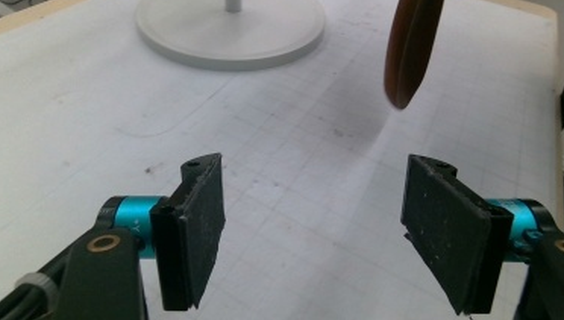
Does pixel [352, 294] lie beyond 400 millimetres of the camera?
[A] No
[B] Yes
[A]
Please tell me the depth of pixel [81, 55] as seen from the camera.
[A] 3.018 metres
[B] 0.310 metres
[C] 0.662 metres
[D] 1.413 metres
[B]
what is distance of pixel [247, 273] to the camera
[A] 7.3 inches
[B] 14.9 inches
[A]
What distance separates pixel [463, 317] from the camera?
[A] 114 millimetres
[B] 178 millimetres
[B]
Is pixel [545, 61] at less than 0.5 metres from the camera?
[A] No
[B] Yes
[B]
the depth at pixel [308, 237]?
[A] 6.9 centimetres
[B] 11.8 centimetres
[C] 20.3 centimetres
[C]
